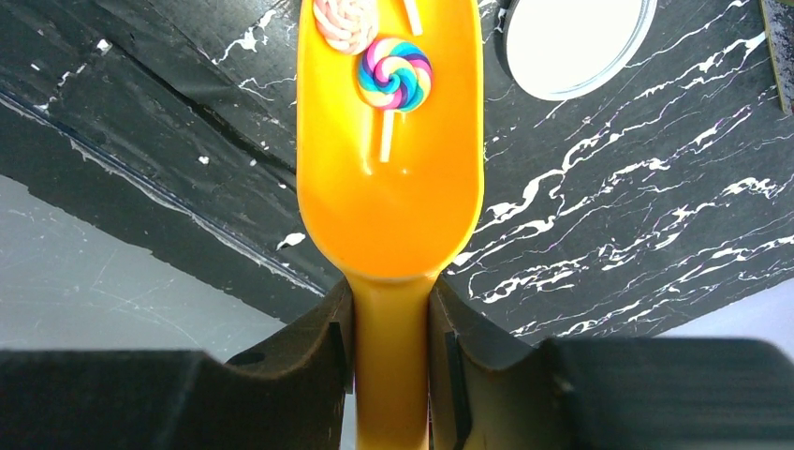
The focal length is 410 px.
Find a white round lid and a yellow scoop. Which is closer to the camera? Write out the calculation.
White round lid: at (571, 37), depth ≈ 23.6 cm
Yellow scoop: at (389, 213), depth ≈ 14.2 cm
Depths: 14.2 < 23.6
Closer: yellow scoop
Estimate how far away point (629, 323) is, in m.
0.52
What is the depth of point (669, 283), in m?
0.46
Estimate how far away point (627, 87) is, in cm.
27.0
